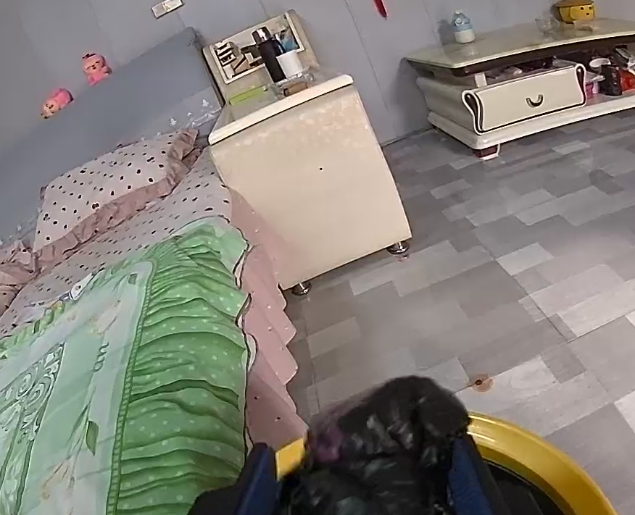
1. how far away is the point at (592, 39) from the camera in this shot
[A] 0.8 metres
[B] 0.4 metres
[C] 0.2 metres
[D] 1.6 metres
D
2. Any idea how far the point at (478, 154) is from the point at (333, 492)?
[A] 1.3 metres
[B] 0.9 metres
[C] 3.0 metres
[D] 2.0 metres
D
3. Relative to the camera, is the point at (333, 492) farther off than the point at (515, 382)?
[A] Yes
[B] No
B
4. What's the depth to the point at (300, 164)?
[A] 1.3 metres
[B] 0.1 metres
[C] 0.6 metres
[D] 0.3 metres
A
